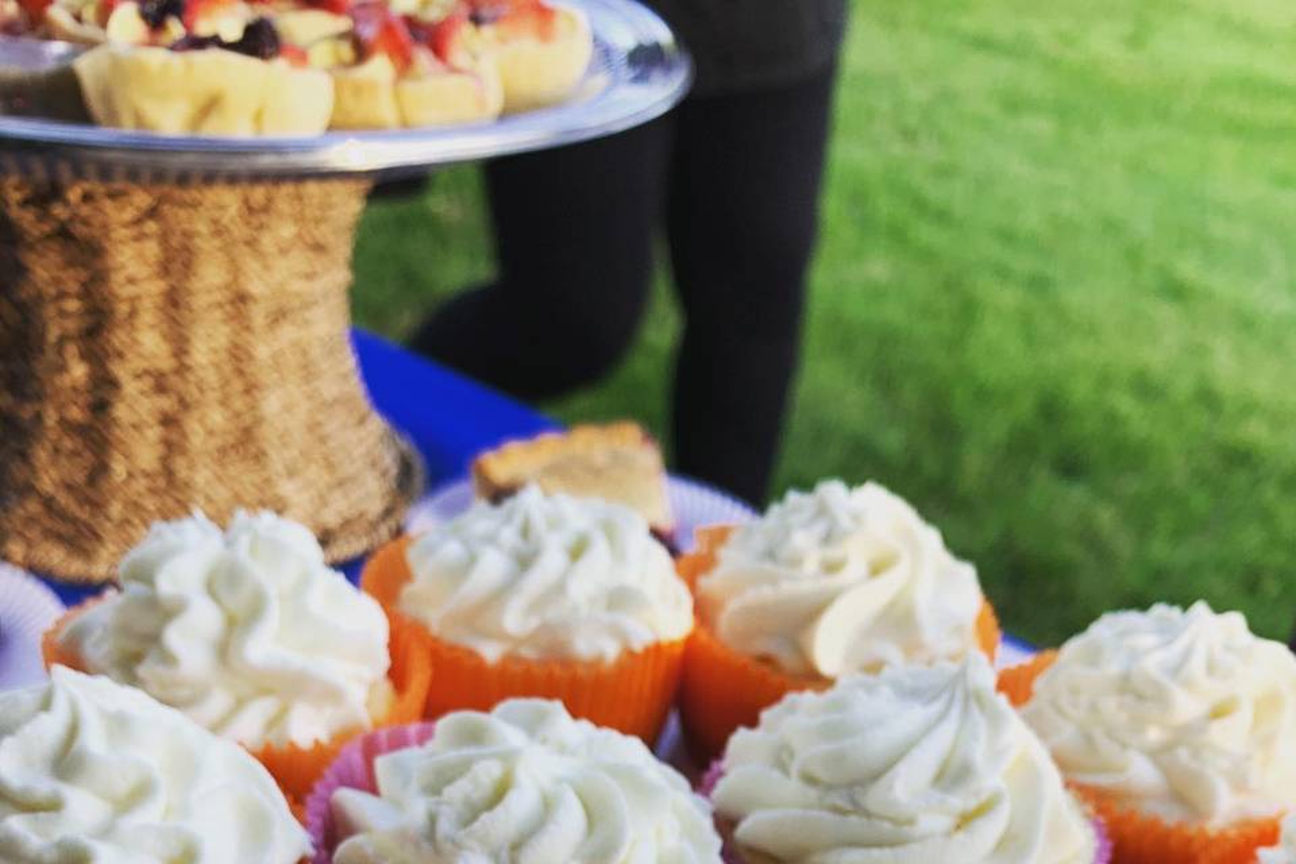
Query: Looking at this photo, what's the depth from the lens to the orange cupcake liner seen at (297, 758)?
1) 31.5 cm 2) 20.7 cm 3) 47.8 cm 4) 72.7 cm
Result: 3
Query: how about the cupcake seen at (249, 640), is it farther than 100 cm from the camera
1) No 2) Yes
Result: 1
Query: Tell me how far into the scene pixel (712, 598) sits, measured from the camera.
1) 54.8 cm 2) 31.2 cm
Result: 1
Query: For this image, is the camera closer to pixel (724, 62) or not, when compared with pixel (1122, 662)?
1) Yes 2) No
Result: 2
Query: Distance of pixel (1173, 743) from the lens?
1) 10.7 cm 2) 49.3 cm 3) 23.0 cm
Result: 2
